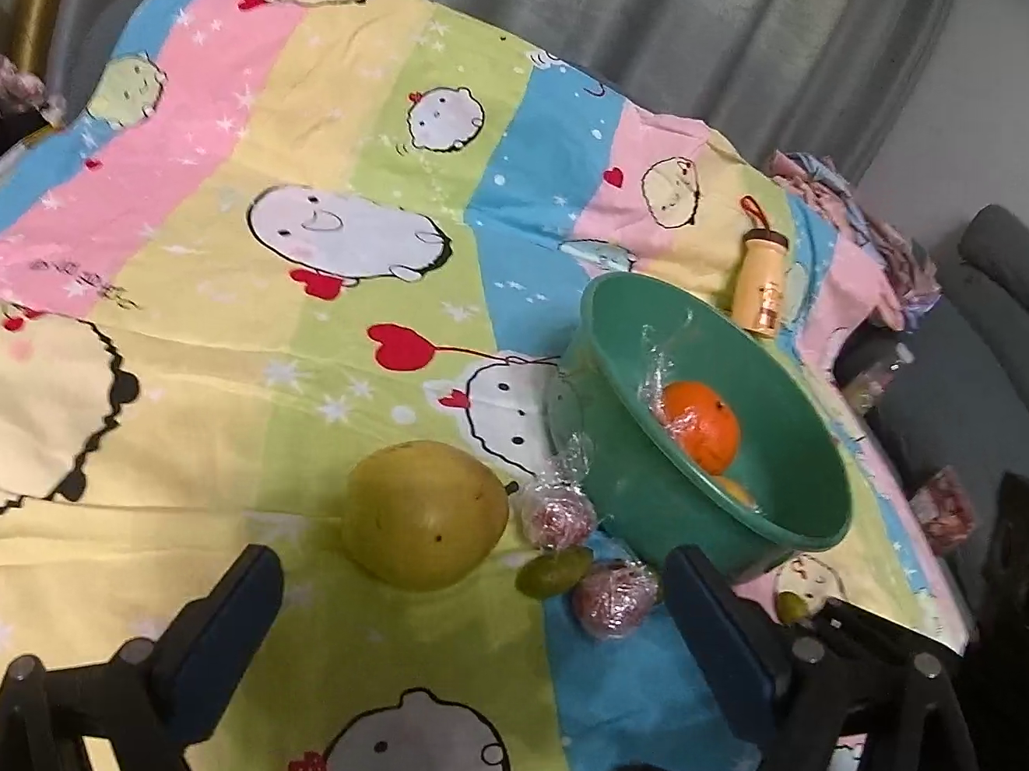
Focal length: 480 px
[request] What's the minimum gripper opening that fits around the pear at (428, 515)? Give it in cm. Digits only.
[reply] 5.7
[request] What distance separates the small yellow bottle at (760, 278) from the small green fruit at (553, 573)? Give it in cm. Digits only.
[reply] 51.2
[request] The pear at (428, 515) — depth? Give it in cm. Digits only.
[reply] 14.9
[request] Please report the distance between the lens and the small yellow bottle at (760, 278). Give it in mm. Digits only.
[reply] 507
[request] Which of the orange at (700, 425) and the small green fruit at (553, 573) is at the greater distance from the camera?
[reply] orange
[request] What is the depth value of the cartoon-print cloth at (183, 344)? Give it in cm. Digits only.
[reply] 20.5
